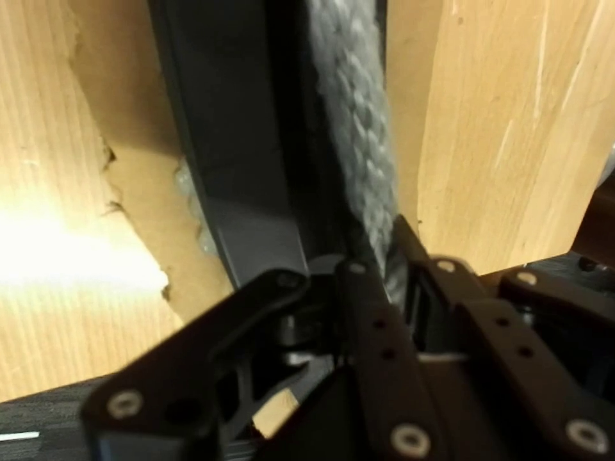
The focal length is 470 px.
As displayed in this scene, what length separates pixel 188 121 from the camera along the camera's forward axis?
12.6 centimetres

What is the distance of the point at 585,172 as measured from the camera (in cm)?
36.0

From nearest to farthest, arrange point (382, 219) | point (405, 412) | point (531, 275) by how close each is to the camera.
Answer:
point (405, 412) → point (531, 275) → point (382, 219)

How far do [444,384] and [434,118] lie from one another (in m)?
0.207

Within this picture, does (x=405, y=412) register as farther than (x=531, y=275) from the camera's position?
No

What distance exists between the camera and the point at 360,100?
0.138 m

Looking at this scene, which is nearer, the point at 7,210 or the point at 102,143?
the point at 102,143

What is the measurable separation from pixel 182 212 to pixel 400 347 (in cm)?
9.5

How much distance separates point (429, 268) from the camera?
0.128 metres

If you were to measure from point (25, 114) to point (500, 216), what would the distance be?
0.971ft

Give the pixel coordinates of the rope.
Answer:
(357, 109)

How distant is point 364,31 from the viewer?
5.24 inches

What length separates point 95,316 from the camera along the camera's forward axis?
0.743ft

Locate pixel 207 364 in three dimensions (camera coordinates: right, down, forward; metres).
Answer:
(-0.019, 0.026, 0.089)

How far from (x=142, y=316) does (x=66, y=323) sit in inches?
1.37

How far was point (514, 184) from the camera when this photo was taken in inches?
12.93

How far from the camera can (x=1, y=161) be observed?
17.7cm

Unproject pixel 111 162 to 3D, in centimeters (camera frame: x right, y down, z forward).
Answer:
(-5.9, -2.1, 14.1)
